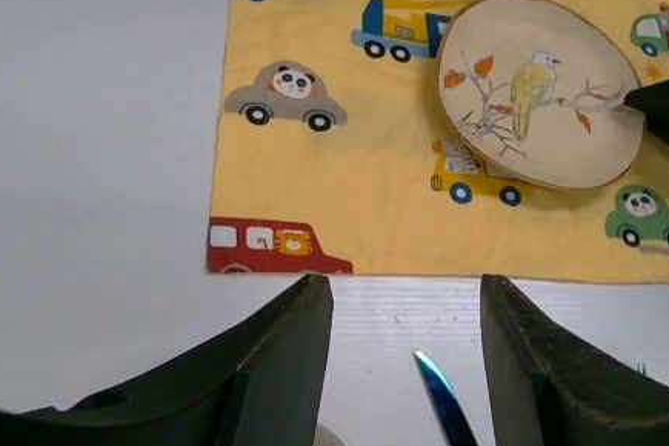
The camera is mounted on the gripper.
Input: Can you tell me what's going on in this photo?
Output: A gripper's two dark fingers are above a white surface with a yellow cloth printed with cartoon vehicles, a round piece decorated with a bird, and a shiny blue utensil-like item.
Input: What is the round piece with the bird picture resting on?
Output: The yellow cloth with cartoon vehicles
Input: What would you say the width of the object @ column 537, row 89 is?
Output: 19.4 centimetres
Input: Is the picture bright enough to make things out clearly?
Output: Yes, the scene is evenly lit and bright enough, though the image looks a little soft and grainy.
Input: Is the mat @ column 346, row 165 or is the object @ column 537, row 89 the farther one from the camera?
Output: The object @ column 537, row 89
